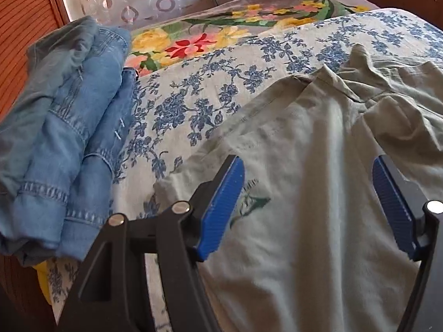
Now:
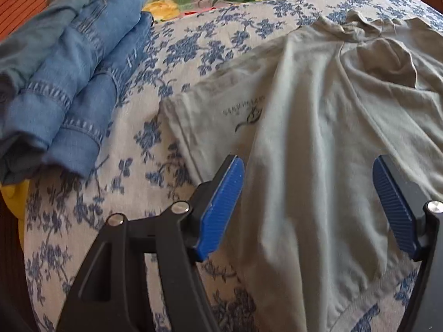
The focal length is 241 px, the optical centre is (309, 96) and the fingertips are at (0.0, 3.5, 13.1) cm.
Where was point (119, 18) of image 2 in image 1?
[98, 90]
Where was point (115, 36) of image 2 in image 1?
[98, 110]
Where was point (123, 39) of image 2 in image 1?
[107, 110]
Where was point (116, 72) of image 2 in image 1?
[105, 152]
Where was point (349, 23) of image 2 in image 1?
[348, 71]
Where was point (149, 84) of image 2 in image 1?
[142, 156]
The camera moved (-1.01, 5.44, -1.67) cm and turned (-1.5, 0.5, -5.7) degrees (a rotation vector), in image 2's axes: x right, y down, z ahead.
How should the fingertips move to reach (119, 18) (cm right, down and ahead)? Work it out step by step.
Match in image 1: (98, 90)
Lens distortion: too large to triangulate
Depth ~ 19.2 cm
Right of the camera ~ -20.9 cm
Down from the camera ~ -8.6 cm
From the fingertips = (right, down, depth) - fingertips = (-20.9, -8.6, 19.2) - (0.0, 3.5, 13.1) = (-20.9, -12.1, 6.1) cm
Between the fingers? no
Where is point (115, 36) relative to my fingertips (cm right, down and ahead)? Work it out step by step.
Match in image 1: (98, 110)
Lens distortion: too large to triangulate
Depth ~ 19.1 cm
Right of the camera ~ -21.0 cm
Down from the camera ~ -6.5 cm
From the fingertips = (right, down, depth) - fingertips = (-21.0, -6.5, 19.1) - (0.0, 3.5, 13.1) = (-21.0, -10.0, 6.0) cm
Between the fingers? no
